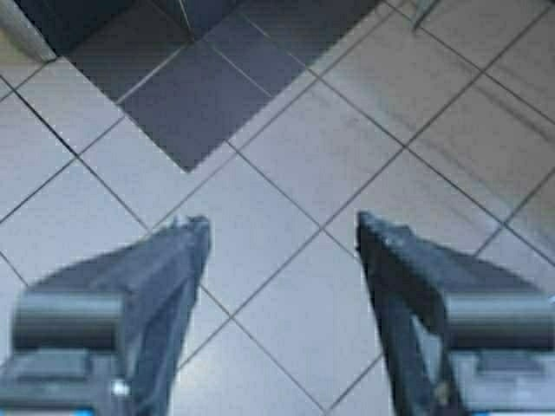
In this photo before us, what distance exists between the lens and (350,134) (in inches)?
53.42

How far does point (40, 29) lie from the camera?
4.520 feet

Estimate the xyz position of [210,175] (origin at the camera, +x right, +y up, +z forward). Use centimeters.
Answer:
(-21.1, 4.5, 134.5)

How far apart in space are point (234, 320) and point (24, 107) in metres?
0.774

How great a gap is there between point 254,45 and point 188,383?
84.0 cm

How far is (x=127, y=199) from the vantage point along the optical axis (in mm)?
1329

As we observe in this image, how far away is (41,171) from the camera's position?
4.471 feet

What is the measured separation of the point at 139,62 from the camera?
4.792 ft

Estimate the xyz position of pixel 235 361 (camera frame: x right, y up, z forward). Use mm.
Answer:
(-134, -355, 1189)

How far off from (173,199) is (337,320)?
0.471 meters

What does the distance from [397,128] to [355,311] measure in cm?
44.9

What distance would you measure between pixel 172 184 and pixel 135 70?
338 mm

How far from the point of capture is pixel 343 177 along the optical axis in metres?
1.322

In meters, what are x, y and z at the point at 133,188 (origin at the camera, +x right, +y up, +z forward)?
(-0.393, 0.014, 1.339)

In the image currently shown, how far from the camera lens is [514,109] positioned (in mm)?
1362

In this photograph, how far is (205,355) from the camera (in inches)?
47.03

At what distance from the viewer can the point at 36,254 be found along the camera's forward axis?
4.241 ft

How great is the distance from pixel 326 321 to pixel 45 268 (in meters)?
0.649
